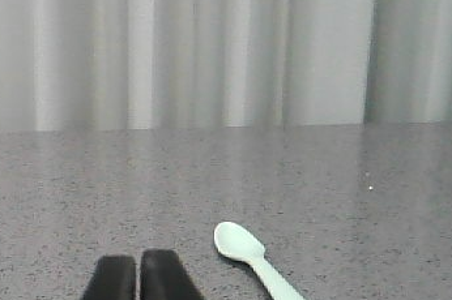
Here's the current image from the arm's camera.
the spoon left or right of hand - right
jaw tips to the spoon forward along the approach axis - 30 cm
